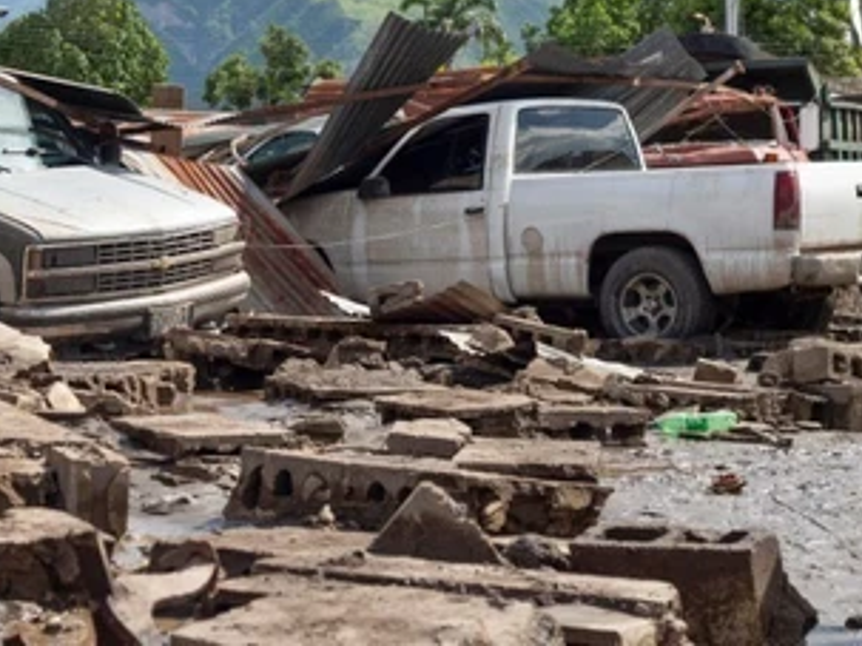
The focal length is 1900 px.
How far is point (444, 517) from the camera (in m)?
5.457
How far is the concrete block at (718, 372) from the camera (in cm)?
1050.0
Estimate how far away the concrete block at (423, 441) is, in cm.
756.6
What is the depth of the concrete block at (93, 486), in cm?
640.6
